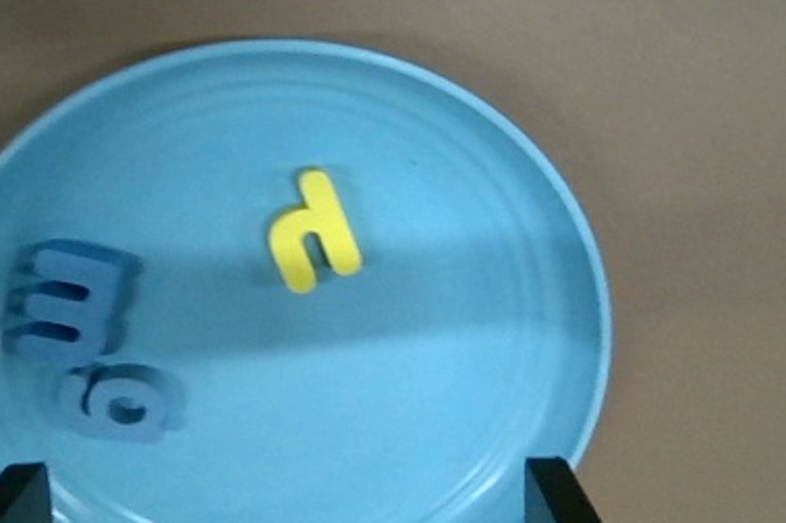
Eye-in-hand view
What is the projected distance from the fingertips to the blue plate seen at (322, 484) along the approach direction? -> 9.8 cm in the pointing direction.
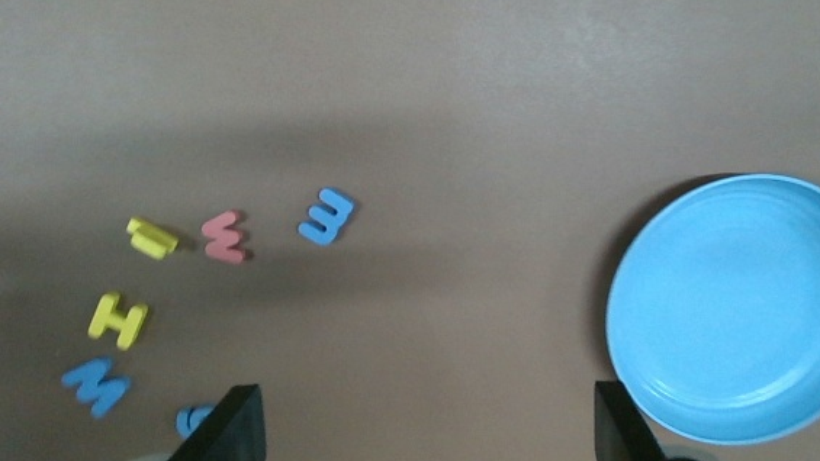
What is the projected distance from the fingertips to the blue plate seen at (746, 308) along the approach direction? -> 23.9 cm in the pointing direction.
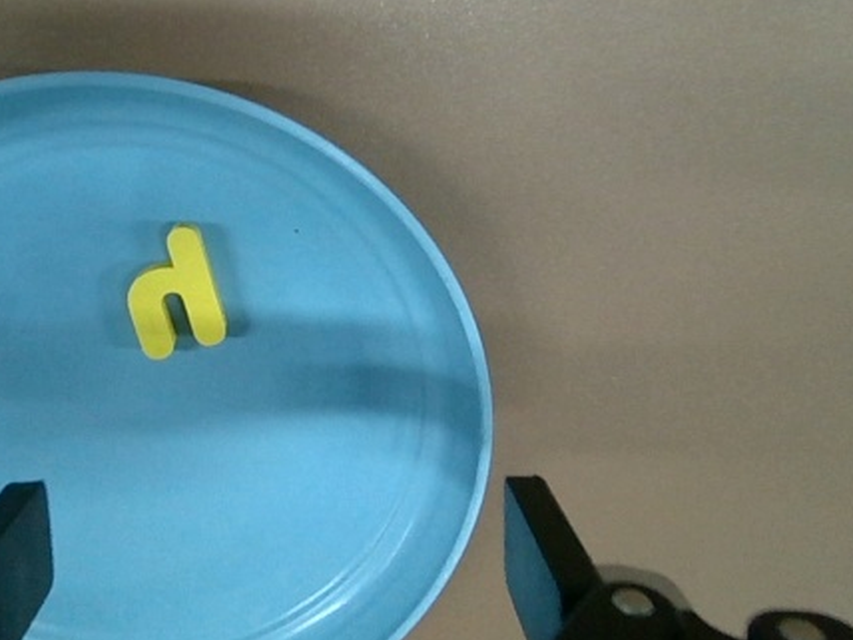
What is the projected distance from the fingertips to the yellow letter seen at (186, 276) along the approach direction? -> 4.4 cm in the pointing direction.
